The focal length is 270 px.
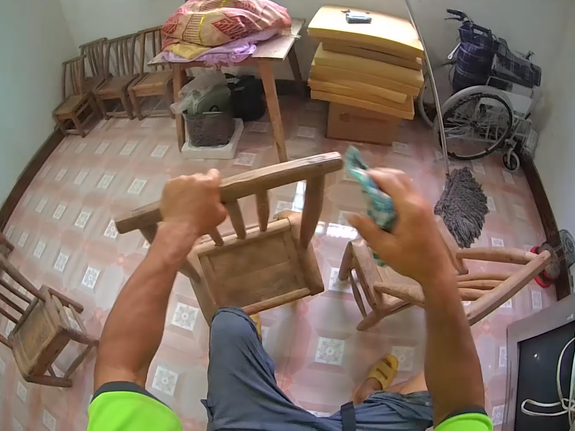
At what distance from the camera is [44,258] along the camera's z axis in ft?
3.51

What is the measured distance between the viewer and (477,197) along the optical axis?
1399 mm

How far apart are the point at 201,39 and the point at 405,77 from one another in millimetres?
914

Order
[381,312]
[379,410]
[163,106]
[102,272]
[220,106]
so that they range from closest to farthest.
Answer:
1. [379,410]
2. [381,312]
3. [102,272]
4. [220,106]
5. [163,106]

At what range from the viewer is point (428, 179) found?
151.1cm

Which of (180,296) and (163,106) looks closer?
(180,296)

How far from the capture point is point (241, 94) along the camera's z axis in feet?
5.05

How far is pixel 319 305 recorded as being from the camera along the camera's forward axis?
1.02m

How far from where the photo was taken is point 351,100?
1.18 m

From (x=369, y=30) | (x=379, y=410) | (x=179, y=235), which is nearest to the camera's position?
(x=179, y=235)

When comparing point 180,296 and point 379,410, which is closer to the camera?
point 379,410

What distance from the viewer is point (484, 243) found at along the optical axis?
3.944ft

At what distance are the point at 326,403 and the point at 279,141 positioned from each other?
1197 millimetres

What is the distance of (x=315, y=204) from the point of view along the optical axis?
1.700ft

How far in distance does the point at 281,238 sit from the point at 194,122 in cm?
93.8

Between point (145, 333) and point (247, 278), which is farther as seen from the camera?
point (247, 278)

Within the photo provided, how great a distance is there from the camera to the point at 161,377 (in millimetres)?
821

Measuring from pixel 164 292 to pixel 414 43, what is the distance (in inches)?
50.10

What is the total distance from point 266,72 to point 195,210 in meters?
1.02

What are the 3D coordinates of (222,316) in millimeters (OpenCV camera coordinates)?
(-143, 223, 548)

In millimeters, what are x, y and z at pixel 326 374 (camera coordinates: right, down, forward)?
(150, 597, 868)

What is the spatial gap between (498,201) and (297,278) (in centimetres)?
154.7

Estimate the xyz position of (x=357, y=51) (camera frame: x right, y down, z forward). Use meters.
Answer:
(0.318, -0.731, 1.003)
